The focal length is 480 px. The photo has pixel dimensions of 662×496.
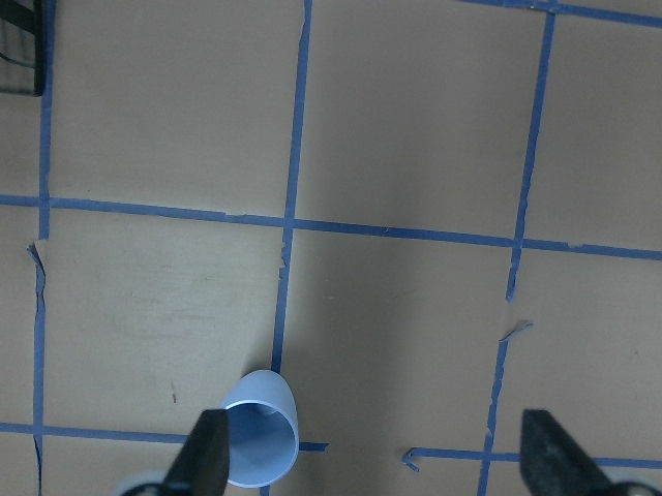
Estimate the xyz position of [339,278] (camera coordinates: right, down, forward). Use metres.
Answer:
(0.006, 0.030, 0.500)

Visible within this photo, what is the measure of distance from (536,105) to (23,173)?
0.517 meters

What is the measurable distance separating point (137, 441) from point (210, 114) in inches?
13.80

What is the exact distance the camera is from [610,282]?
0.517 metres

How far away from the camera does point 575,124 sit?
1.623 feet

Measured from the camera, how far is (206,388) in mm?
506

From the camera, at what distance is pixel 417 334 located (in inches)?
20.14

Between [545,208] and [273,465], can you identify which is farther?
[545,208]

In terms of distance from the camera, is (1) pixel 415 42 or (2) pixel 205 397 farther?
(2) pixel 205 397

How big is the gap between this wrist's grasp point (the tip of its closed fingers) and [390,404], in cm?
37.9

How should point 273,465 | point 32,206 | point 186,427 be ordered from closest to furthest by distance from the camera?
point 273,465, point 32,206, point 186,427

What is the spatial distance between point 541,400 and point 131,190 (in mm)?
488

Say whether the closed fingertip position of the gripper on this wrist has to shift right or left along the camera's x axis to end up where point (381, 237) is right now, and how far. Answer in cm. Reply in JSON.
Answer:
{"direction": "right", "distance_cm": 3.7}

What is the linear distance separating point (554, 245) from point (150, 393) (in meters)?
0.454

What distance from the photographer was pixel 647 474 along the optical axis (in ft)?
1.797

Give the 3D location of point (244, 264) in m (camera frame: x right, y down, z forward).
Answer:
(-0.091, 0.014, 0.492)

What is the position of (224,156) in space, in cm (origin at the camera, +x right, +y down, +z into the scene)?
(-10.8, -9.3, 47.8)

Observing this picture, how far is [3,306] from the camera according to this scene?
0.483m

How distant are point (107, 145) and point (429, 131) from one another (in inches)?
12.62

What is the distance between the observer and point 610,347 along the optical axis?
1.727 feet

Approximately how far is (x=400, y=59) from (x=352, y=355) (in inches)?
12.14

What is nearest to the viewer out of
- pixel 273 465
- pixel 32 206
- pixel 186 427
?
pixel 273 465

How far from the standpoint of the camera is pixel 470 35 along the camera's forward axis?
1.569ft

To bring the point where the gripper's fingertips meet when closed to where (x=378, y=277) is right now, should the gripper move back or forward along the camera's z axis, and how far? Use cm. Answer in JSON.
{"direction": "forward", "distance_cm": 34.2}

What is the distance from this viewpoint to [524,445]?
0.142 meters

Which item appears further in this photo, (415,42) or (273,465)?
(415,42)

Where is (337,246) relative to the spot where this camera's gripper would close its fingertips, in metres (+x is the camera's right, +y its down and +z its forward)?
(-0.008, -0.061, 0.335)
